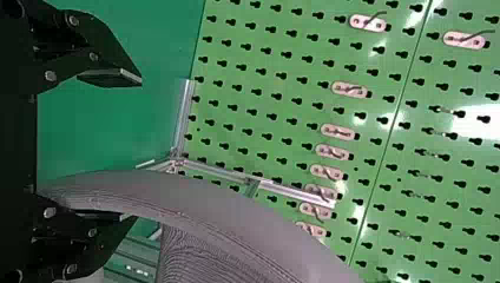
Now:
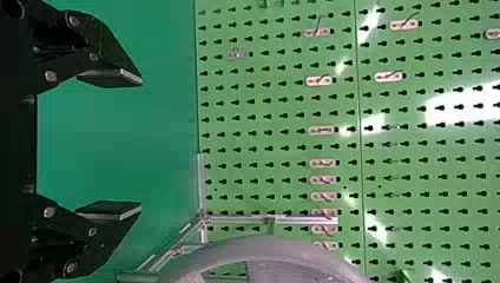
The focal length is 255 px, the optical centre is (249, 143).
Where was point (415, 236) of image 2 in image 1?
[421, 249]
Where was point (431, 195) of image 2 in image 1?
[459, 207]
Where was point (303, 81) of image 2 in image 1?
[346, 19]
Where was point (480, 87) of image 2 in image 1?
out of view
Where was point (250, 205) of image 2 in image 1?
[235, 159]
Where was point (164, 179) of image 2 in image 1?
[124, 91]
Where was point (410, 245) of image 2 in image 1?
[412, 258]
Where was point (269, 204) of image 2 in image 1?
[258, 164]
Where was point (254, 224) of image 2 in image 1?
[233, 182]
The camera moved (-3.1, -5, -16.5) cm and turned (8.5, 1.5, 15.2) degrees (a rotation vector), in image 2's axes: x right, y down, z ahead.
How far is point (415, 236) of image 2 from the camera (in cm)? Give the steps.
Same point in image 1: (421, 249)
Lens distortion: small
Without the rotation = (421, 249) rotated by (-8.5, -1.5, -15.2) degrees = (449, 242)
Disparity in x = 449 - 415 = 34 px
Pixels from centre = 449 - 249 = 200 px
Depth = (focal length * move right - pixels from centre * move ahead) / disparity = (255 * (-3.1) - 200 * (-16.5)) / 34 = (-790.5 - (-3300)) / 34 = 2509.5 / 34 = 73.8 cm
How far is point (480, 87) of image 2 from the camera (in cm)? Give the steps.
Same point in image 1: out of view, so can't triangulate
Depth ≈ 71.6 cm
